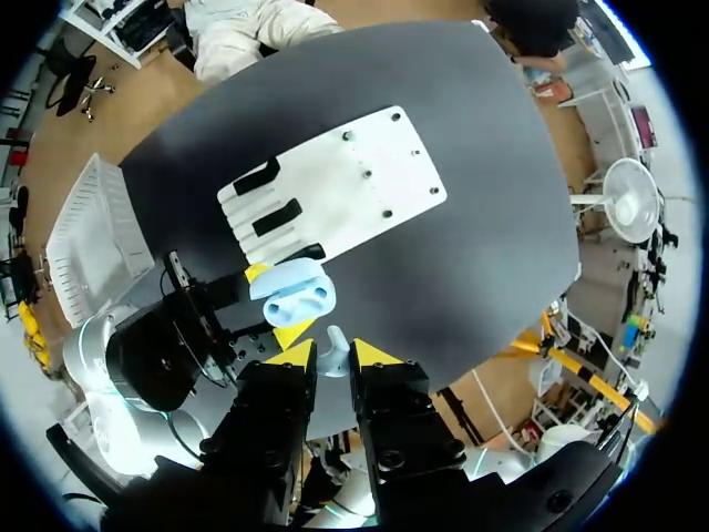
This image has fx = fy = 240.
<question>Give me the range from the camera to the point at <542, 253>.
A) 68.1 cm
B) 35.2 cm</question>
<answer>B</answer>
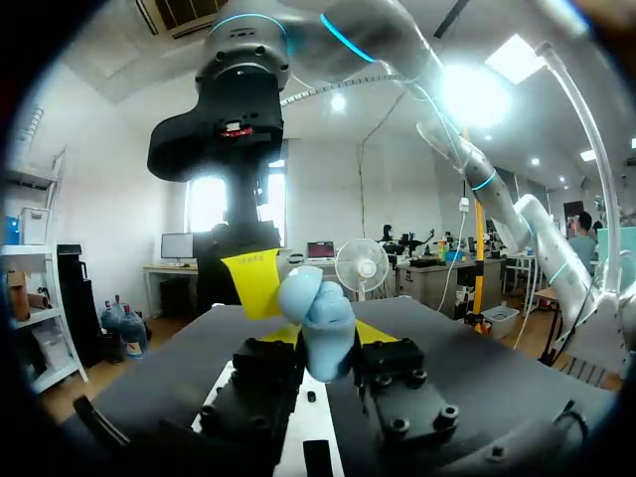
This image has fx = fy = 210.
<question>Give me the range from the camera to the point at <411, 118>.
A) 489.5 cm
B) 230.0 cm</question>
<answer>B</answer>
